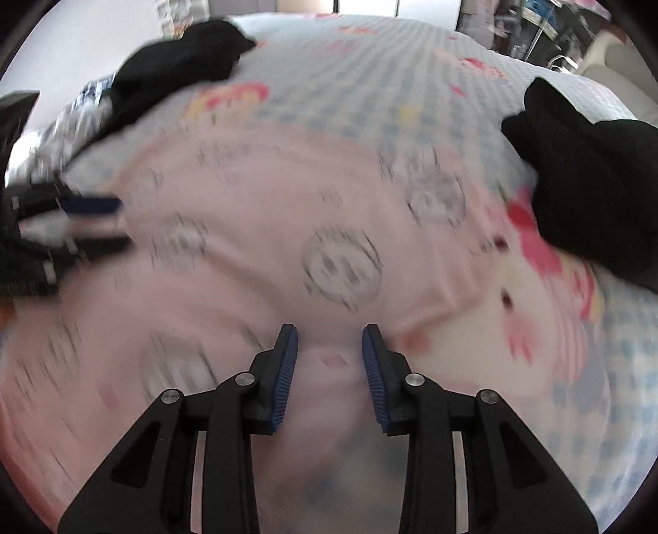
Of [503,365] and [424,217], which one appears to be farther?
[424,217]

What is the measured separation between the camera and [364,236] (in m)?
0.126

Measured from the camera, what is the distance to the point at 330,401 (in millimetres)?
82

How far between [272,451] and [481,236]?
15.1cm

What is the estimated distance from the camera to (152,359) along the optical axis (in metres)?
0.086

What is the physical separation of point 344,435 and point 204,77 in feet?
1.459

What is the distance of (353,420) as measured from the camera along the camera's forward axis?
7.8cm

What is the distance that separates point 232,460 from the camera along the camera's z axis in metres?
0.043

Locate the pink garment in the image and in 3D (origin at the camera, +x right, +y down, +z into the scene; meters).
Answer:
[288,230], at (-0.020, -0.019, 0.125)

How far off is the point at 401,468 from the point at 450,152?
20.6 cm

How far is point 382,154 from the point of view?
163 millimetres

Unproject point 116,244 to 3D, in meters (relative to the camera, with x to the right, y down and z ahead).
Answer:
(-0.128, -0.014, 0.113)

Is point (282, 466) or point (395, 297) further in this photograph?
point (395, 297)

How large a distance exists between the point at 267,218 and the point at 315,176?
0.045 m

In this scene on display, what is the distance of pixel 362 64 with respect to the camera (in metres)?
0.270

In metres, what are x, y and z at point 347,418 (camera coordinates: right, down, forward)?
(0.007, 0.053, 0.078)

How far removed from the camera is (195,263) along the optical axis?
0.110m

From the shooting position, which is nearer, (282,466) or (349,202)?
(282,466)
